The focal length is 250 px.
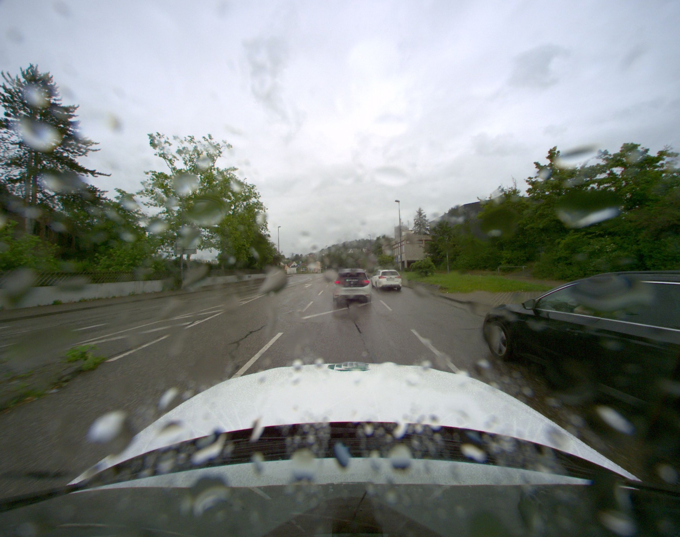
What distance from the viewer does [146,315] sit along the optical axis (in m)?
9.27

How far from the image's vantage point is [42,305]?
40.5 ft

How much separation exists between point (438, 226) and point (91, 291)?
3719cm

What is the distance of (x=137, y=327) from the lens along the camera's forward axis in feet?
22.9

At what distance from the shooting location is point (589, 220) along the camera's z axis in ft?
67.2

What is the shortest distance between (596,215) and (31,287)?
34512 mm

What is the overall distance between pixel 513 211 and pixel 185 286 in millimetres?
31902

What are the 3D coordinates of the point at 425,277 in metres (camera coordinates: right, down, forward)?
(6.95, 0.86, 21.96)

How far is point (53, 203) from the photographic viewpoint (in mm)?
22117

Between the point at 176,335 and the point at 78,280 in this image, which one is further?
the point at 78,280

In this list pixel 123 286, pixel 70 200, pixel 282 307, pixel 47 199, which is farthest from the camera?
pixel 47 199

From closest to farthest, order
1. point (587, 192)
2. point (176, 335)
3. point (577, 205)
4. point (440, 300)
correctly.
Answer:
point (176, 335), point (440, 300), point (587, 192), point (577, 205)

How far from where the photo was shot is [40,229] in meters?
24.0

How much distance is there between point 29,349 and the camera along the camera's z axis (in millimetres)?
5169

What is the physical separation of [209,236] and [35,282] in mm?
17530

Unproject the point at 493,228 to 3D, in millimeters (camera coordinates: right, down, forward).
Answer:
(19704, -4988, 33677)

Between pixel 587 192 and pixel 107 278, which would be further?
pixel 587 192

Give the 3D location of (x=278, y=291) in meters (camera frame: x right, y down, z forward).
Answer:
(-4.55, 1.68, 17.46)

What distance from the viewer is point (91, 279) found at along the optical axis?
1469 centimetres

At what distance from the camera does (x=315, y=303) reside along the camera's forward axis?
11.3 m

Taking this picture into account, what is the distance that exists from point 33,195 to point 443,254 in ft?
138

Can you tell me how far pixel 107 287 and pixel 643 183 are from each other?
3558 centimetres

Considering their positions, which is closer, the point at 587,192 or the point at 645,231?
the point at 645,231
